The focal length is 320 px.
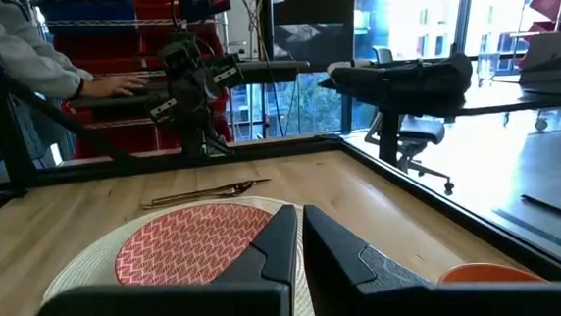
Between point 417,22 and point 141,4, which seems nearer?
point 141,4

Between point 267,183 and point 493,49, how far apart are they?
411.7 cm

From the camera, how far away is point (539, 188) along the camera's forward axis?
2329 millimetres

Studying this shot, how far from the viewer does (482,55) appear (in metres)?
3.72

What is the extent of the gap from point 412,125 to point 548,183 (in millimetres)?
1113

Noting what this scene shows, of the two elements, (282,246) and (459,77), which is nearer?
(282,246)

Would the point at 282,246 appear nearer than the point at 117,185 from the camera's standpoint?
Yes

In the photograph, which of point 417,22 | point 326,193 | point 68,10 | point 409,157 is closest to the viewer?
point 326,193

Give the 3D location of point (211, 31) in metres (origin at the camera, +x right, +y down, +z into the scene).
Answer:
(-0.471, -0.854, 2.173)

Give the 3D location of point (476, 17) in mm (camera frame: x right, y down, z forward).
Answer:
(2181, -1568, 3619)

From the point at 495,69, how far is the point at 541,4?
704 mm

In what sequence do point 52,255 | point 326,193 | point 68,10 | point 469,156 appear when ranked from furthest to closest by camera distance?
point 469,156 → point 68,10 → point 326,193 → point 52,255

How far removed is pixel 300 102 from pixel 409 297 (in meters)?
3.87

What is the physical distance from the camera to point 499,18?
3.60 m

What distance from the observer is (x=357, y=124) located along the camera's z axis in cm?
384.8

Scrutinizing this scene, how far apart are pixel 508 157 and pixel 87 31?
359.7 centimetres

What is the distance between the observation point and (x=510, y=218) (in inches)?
77.51

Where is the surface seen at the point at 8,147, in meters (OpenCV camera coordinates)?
(-0.540, -0.020, 0.614)

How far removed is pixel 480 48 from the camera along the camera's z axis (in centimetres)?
369.7

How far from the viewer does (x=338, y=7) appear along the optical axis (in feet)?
7.07

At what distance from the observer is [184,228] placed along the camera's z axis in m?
0.45

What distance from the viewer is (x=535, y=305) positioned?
0.116ft

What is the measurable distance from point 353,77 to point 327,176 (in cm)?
86.8
